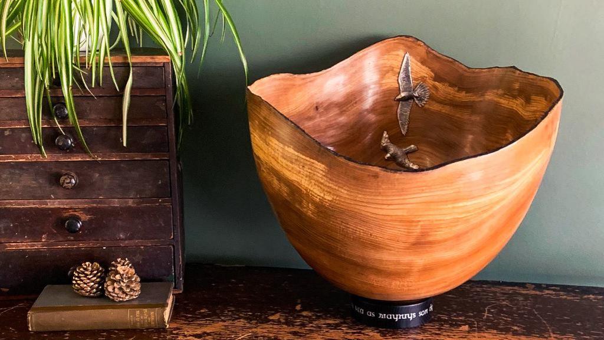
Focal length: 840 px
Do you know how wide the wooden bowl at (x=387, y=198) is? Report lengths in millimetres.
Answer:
340 mm
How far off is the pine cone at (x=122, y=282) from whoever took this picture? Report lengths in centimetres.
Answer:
109.9 cm
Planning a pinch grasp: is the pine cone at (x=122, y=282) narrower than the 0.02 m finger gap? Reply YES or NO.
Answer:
NO
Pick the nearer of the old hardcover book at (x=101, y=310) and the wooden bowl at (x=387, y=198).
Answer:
the wooden bowl
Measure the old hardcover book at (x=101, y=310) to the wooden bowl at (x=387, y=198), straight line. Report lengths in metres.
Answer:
0.420 m
